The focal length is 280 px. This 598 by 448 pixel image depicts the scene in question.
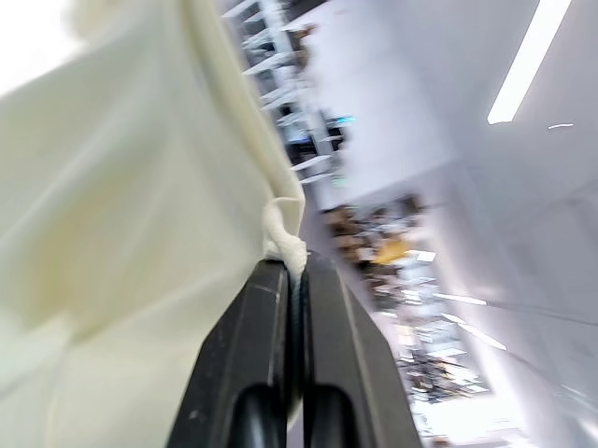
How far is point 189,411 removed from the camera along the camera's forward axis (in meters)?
0.051

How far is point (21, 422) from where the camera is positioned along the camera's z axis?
0.542 ft

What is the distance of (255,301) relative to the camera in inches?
2.62

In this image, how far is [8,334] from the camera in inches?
6.79

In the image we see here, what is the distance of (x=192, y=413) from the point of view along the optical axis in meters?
0.051

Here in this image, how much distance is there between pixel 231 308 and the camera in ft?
0.216

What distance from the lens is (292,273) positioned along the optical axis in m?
0.077
